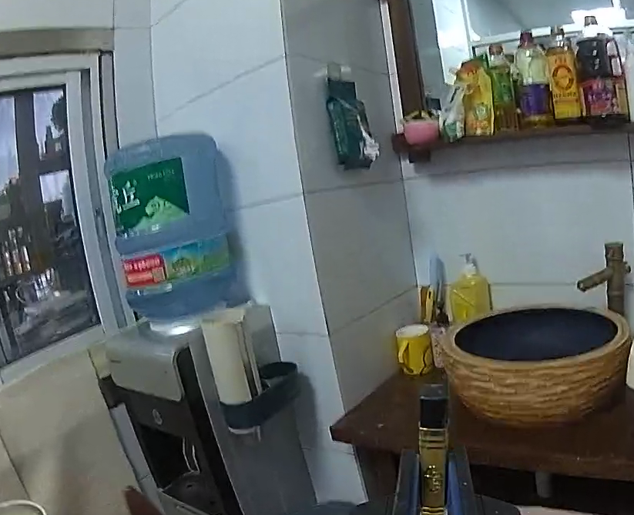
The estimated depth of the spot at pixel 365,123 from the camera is 41.0 inches.
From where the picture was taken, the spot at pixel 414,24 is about 45.5 inches away.
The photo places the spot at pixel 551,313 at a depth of 38.0 inches.
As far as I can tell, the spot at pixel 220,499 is 36.6 inches from the camera.
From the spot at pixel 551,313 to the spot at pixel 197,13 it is 44.7 inches.
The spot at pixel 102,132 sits 44.5 inches from the camera.
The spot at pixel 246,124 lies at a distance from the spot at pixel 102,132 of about 16.7 inches.
